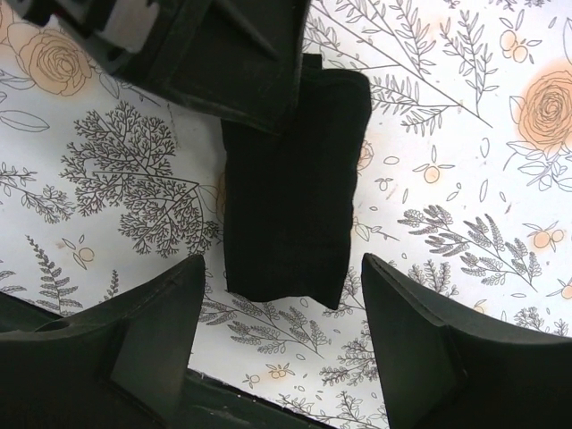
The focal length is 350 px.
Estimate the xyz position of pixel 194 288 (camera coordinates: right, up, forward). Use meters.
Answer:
(-0.034, -0.026, 0.130)

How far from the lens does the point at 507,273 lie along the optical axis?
0.22m

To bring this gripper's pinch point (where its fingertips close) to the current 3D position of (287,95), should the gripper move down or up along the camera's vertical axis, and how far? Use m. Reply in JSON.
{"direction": "up", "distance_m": 0.064}

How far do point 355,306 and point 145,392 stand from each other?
144mm

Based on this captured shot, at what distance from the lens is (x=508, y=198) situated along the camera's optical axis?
20.4cm

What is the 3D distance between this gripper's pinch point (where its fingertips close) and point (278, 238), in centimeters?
1.1

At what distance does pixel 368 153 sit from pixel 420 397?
0.13 meters

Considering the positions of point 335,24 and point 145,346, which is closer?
point 145,346

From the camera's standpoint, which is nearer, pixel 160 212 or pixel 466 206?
pixel 160 212

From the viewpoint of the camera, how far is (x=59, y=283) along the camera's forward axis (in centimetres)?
18.1

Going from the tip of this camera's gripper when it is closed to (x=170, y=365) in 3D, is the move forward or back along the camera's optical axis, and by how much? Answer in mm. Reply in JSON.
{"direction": "back", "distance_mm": 45}

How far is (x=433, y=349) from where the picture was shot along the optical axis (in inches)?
3.03

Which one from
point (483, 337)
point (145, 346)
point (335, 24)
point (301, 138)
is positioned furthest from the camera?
point (335, 24)

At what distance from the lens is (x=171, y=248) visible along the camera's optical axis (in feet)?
0.60

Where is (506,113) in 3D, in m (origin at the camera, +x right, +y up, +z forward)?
(0.120, 0.057, 0.190)

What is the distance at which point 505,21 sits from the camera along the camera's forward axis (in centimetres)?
17.6

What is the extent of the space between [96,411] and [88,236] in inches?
5.01

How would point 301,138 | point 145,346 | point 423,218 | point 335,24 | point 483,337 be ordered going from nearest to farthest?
point 483,337
point 145,346
point 301,138
point 335,24
point 423,218

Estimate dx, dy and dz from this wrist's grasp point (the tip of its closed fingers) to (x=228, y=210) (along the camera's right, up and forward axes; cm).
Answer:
(-2.5, 2.3, 0.8)

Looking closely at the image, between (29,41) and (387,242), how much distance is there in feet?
0.65

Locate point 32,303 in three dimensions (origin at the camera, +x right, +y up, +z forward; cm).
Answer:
(-13.3, -4.4, 18.1)

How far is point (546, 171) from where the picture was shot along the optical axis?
203 mm

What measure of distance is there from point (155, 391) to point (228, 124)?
0.10 metres

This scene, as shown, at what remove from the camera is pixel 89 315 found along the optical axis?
0.271 ft

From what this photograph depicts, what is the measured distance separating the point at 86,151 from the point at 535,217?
25.2 cm

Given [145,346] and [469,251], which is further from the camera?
[469,251]

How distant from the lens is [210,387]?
0.21m
